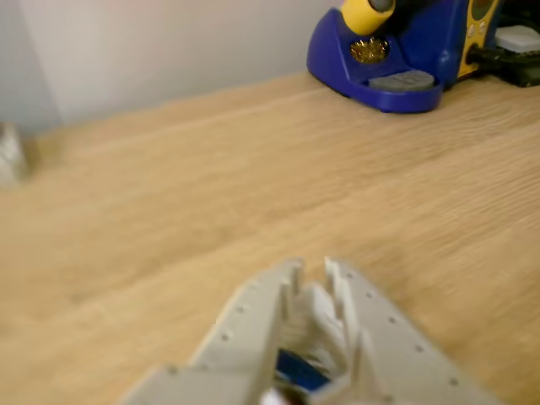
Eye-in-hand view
What's the z-distance of the spot at pixel column 219, row 292 from the camera?
Answer:
19.0 cm
Where along the depth axis is the spot at pixel column 350, row 255, counting from the camera?
Answer:
20.2 cm
How far does the spot at pixel column 215, row 301 lie from the point of view of this shot?
Answer:
18.5 cm
Tell me how far into the scene the spot at pixel column 217, row 303 sits, measured from the camera.
Answer:
18.4 cm
what is distance of the spot at pixel column 202, row 320 to the camera
Answer:
17.7 cm
